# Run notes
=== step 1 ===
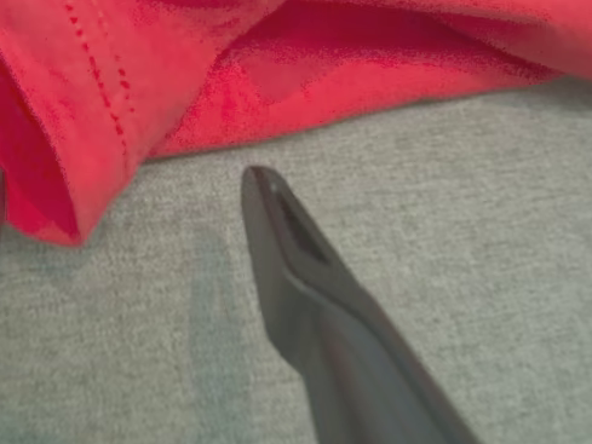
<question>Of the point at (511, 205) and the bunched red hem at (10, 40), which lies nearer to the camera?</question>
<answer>bunched red hem at (10, 40)</answer>
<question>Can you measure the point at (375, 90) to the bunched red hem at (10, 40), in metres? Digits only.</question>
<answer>0.088</answer>
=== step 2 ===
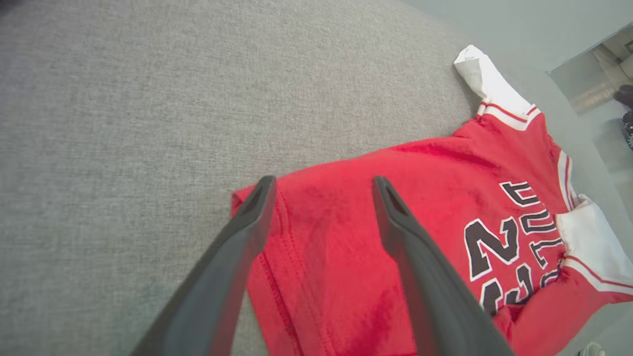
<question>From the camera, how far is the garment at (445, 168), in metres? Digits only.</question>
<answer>0.198</answer>
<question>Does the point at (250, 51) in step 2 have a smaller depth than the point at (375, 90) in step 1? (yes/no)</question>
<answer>no</answer>
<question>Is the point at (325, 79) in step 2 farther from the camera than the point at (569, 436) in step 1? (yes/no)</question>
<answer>yes</answer>
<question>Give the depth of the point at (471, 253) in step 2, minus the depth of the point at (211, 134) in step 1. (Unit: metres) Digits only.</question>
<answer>0.055</answer>
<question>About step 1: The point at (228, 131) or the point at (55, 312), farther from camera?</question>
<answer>point at (228, 131)</answer>
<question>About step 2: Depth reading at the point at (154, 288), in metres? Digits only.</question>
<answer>0.109</answer>
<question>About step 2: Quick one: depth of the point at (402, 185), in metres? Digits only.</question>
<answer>0.178</answer>
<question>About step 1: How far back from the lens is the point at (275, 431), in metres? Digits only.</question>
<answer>0.125</answer>
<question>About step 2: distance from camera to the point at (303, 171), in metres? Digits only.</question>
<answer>0.154</answer>
